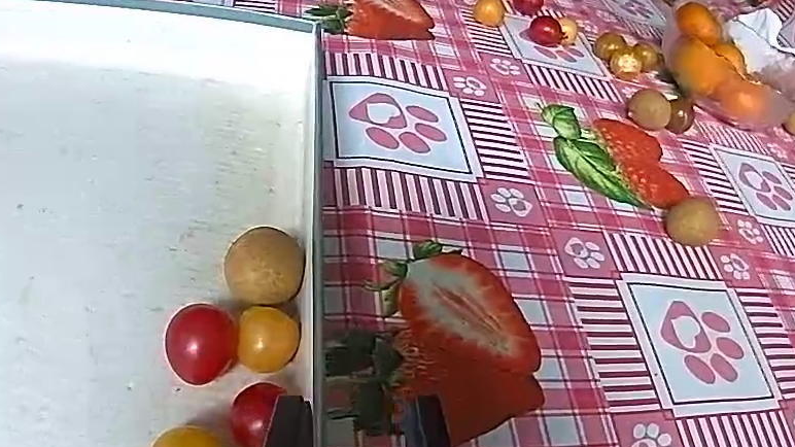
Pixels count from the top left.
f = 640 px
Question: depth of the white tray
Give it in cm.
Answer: 23

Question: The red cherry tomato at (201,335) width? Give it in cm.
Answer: 2

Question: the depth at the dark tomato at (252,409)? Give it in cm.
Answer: 17

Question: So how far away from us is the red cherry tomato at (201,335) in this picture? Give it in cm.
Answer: 18

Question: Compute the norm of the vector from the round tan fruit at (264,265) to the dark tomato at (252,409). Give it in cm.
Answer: 5

